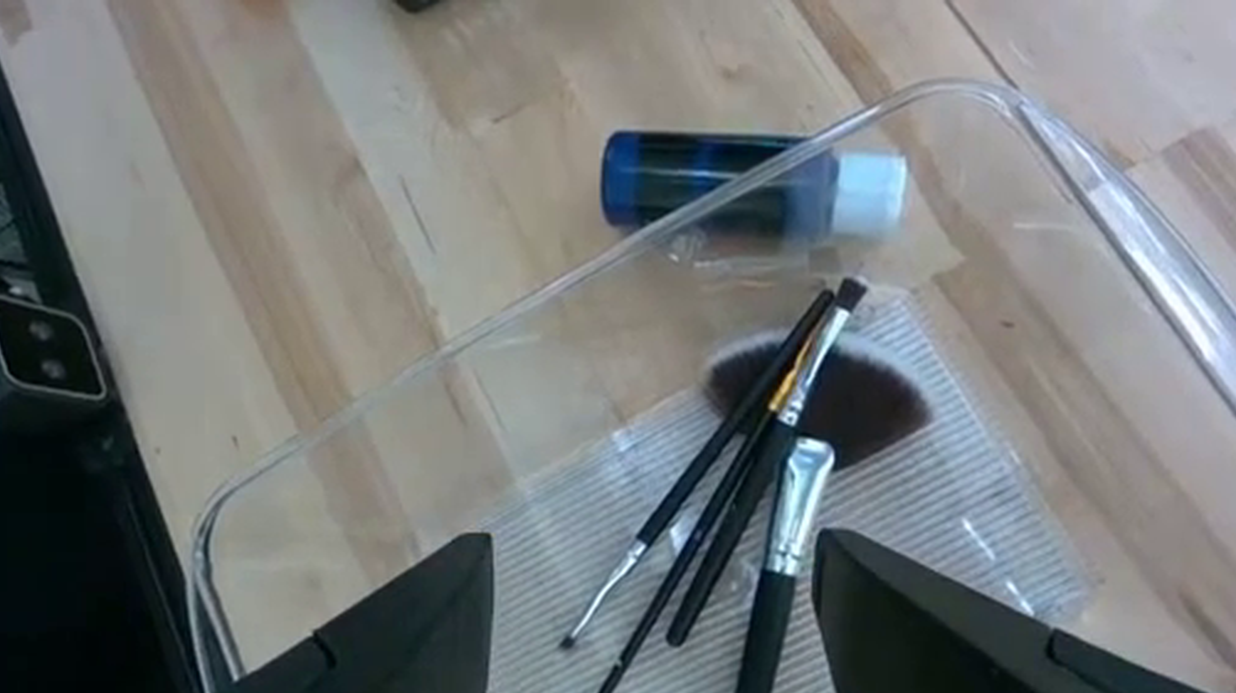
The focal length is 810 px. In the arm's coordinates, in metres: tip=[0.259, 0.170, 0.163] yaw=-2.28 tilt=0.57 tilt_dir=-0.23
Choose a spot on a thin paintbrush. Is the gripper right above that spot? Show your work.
Thin paintbrush: pixel (743, 415)
Going straight down, the gripper lands at: (769, 568)
Gap right in the image ≈ -0.008 m
Gap up in the image ≈ 0.051 m
Image right, in the arm's axes = (cos(yaw), sin(yaw)) = (cos(-2.28), sin(-2.28)) = (-0.651, -0.759)
Image up, in the arm's axes = (-sin(yaw), cos(yaw)) = (0.759, -0.651)
Move = gap right · image right + gap up · image up = -0.008 · (-0.651, -0.759) + 0.051 · (0.759, -0.651) = (0.044, -0.027) m
Target = tip + move = (0.259, 0.170) + (0.044, -0.027) = (0.303, 0.143) m
Distance to move = √(0.044² + (-0.027)²) = 0.052 m
Lined up (within 0.02 m)? 0.052 ≥ 0.02, so no
